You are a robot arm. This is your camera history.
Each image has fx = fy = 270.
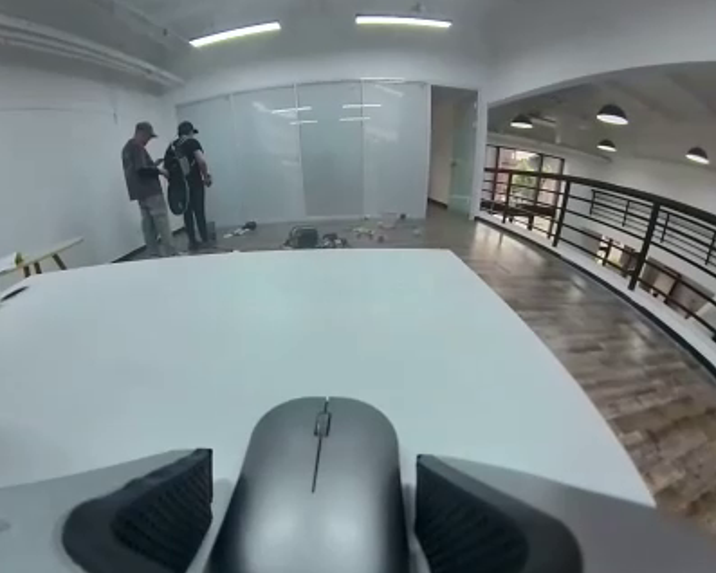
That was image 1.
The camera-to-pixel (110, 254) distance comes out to 2.70 m.
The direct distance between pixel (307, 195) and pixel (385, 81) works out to 2.23 m.
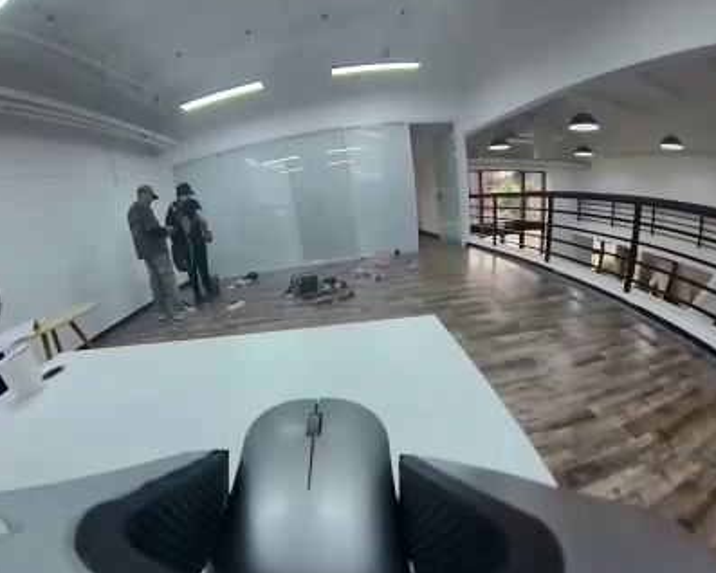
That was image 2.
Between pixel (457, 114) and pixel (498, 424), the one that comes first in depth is pixel (498, 424).
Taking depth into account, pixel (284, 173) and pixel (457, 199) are 3.11 m apart.
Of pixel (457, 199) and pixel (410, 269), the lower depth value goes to pixel (410, 269).
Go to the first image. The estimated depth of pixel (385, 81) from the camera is 3.99 m.
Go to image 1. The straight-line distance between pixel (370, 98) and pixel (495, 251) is 3.05 m.
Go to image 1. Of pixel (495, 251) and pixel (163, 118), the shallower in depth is pixel (495, 251).
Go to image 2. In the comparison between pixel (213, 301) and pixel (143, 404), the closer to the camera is pixel (143, 404).
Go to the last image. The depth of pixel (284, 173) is 4.49 m.
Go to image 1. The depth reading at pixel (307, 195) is 4.61 m.
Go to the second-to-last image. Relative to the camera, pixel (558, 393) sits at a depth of 0.15 m.
